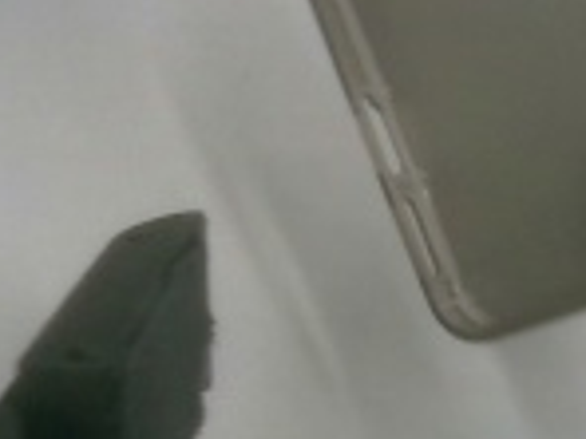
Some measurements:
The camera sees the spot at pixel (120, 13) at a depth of 0.230 m.
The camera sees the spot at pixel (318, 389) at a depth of 0.180 m.
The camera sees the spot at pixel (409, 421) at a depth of 0.177 m.
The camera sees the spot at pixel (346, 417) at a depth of 0.177 m.
